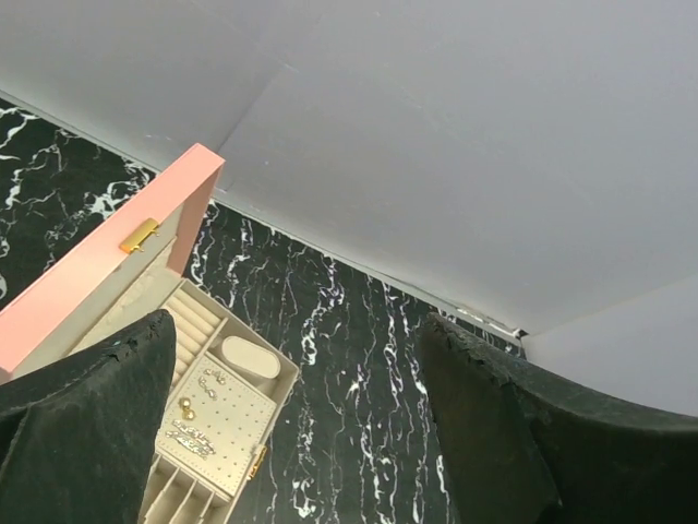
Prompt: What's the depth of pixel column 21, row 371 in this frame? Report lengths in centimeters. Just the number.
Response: 23.3

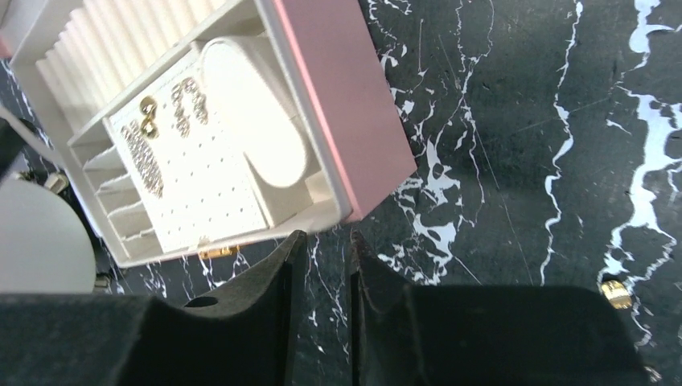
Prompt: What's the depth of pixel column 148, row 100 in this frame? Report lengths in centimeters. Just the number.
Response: 19.7

